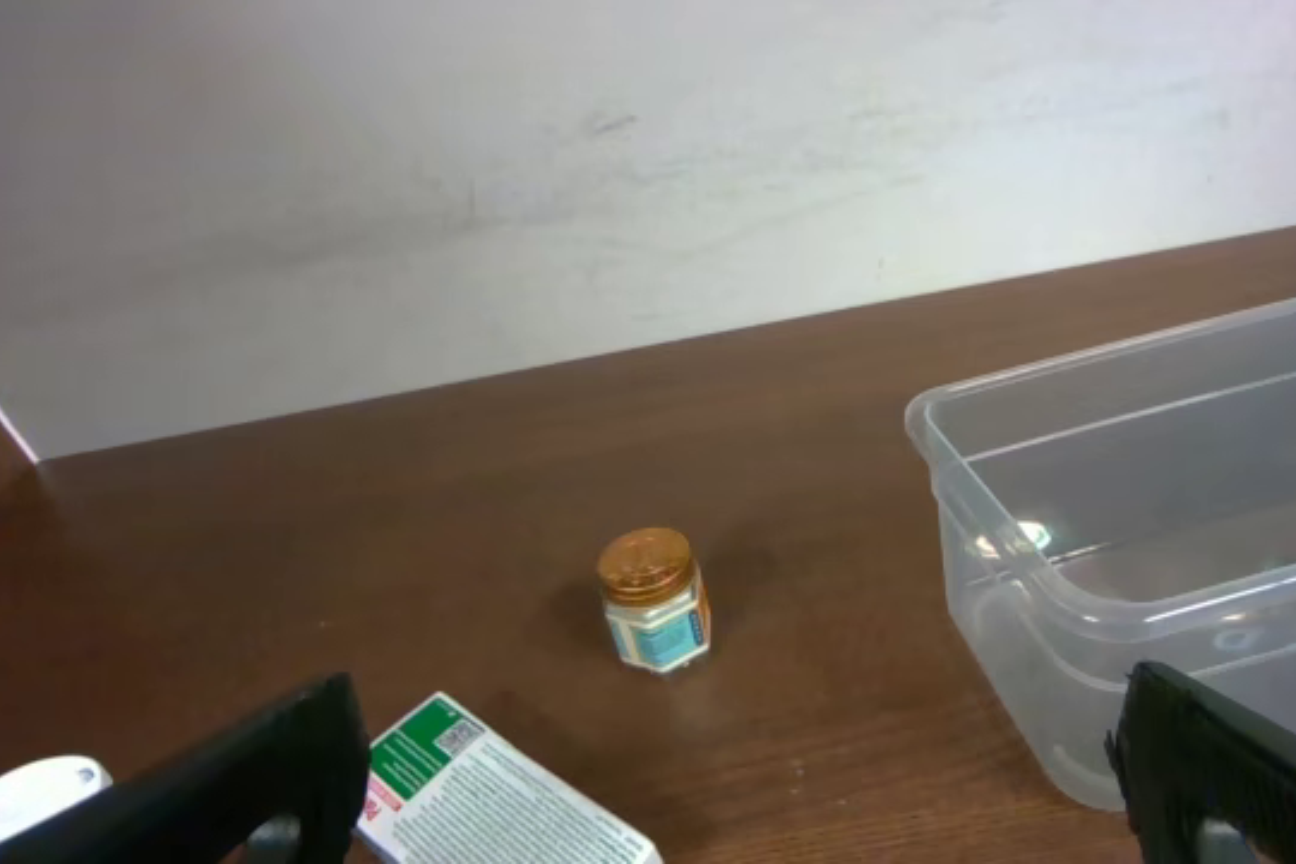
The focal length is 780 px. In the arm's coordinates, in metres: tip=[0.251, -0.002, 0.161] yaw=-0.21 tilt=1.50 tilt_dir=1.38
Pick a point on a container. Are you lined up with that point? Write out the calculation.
Container: pixel (1203, 519)
Spot straight below the gripper: below the picture
Offset right in the picture ≈ 0.184 m
Offset up in the picture ≈ 0.225 m
Picture right, in the arm's axes = (cos(yaw), sin(yaw)) = (cos(-0.21), sin(-0.21)) = (0.978, -0.208)
Picture up, in the arm's axes = (-sin(yaw), cos(yaw)) = (0.208, 0.978)
Move = offset right * picture right + offset up * picture up = 0.184 * (0.978, -0.208) + 0.225 * (0.208, 0.978) = (0.227, 0.182) m
New position = tip + move = (0.251, -0.002) + (0.227, 0.182) = (0.478, 0.180) m
Distance to move = sqrt(0.227^2 + 0.182^2) = 0.291 m
Lined up (within 0.02 m)? 0.291 >= 0.02, so no
